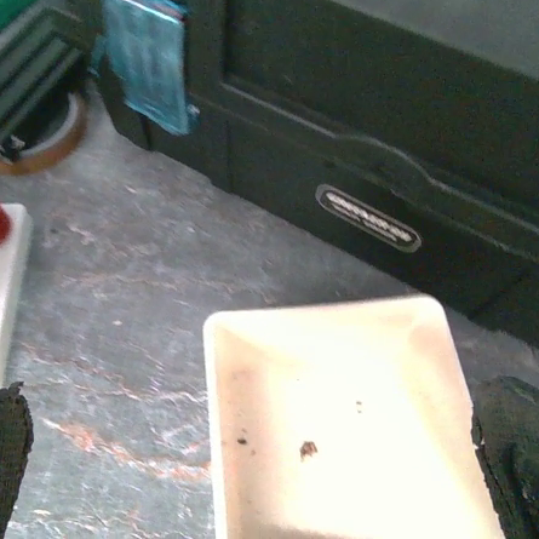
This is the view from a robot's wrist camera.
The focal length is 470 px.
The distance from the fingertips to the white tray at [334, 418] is 17.8 centimetres.
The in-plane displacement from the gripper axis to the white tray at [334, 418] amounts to 5.2 centimetres right and 12.5 centimetres down.
